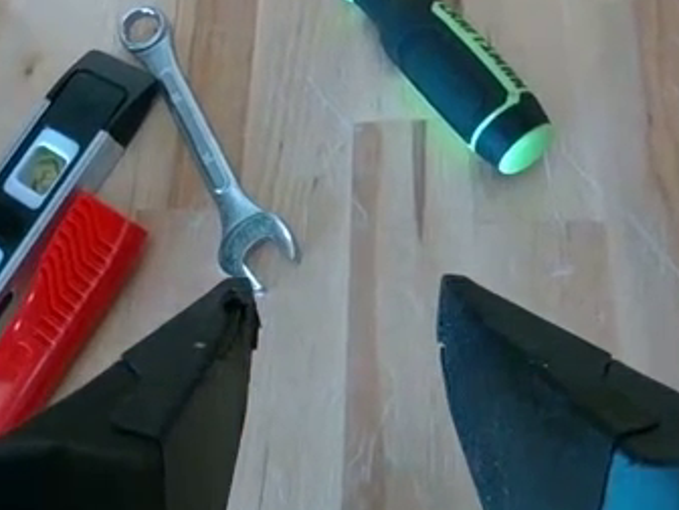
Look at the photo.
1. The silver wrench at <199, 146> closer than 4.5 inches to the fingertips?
no
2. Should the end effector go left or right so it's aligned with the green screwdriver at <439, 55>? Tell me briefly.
Looks like right.
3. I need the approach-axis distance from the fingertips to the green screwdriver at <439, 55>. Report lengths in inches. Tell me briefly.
Roughly 5.2 inches.
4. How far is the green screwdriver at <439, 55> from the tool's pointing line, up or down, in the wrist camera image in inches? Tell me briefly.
Offset is 0.9 inches up.
